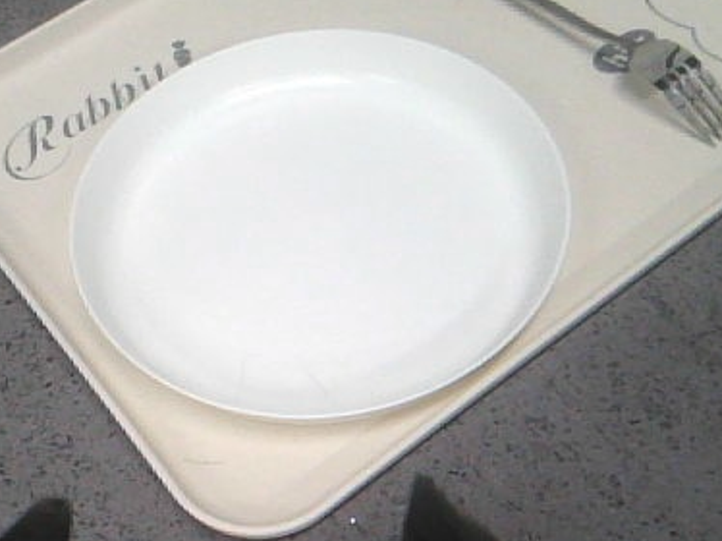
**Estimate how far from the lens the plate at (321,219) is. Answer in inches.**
Roughly 14.3 inches

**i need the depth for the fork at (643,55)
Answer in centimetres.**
Roughly 38.4 centimetres

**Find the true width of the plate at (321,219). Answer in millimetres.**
Roughly 181 millimetres

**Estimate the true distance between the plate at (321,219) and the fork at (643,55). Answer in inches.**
Roughly 5.9 inches

